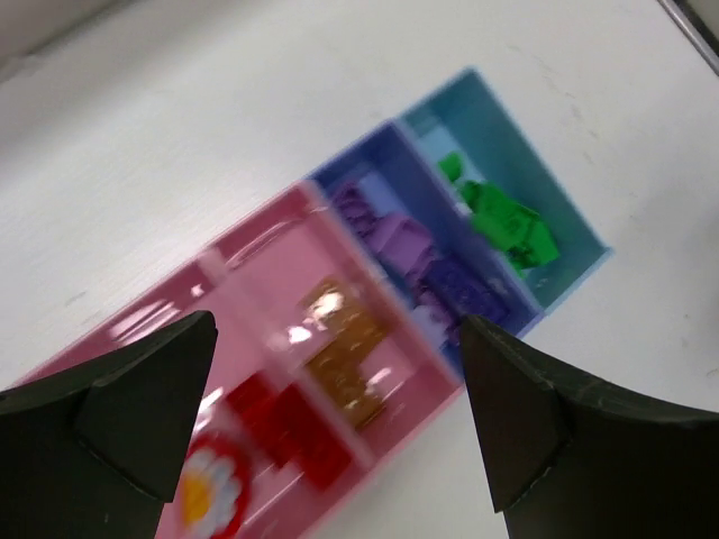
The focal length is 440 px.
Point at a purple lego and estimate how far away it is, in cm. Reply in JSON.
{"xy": [400, 241], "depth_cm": 29.7}
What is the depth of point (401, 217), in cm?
29.4
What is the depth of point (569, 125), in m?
0.404
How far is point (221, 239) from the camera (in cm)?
26.1
